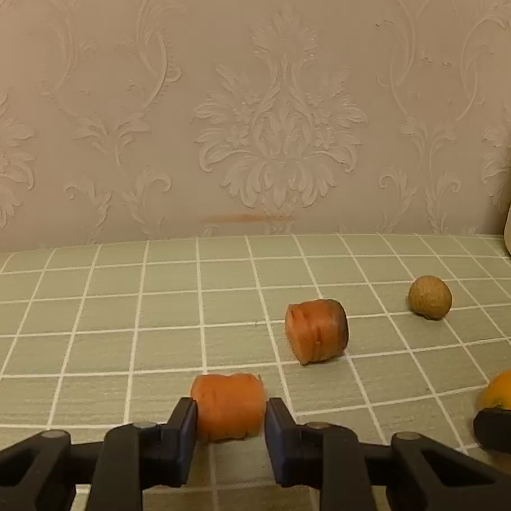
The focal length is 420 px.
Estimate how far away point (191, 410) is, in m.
0.140
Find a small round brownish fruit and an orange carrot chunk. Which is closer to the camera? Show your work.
Small round brownish fruit: at (429, 297), depth ≈ 23.5 cm
Orange carrot chunk: at (227, 406), depth ≈ 15.2 cm
Compare the depths: 15.2 < 23.5
Answer: orange carrot chunk
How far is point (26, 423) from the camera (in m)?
0.177
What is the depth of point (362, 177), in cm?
33.7
